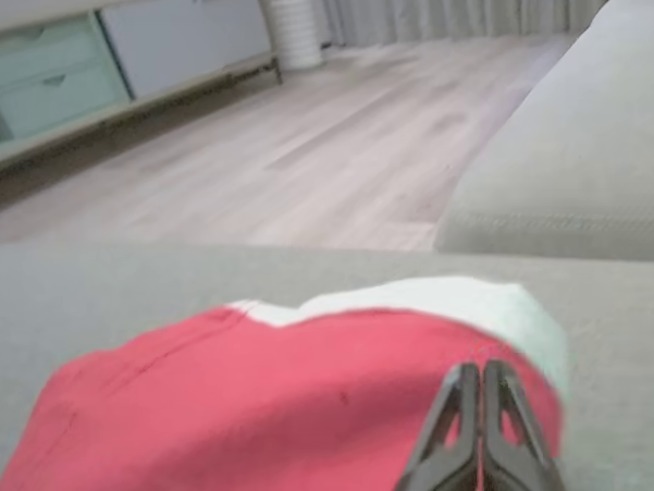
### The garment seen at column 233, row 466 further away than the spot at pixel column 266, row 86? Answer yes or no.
No

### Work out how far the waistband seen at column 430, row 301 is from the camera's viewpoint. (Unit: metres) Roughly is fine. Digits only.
0.15

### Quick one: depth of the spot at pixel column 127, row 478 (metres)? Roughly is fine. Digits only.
0.14

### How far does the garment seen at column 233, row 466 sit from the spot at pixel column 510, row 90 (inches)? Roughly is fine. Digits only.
90

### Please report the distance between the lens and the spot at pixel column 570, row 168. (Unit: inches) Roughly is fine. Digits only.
18

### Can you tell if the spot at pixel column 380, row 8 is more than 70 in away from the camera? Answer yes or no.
Yes

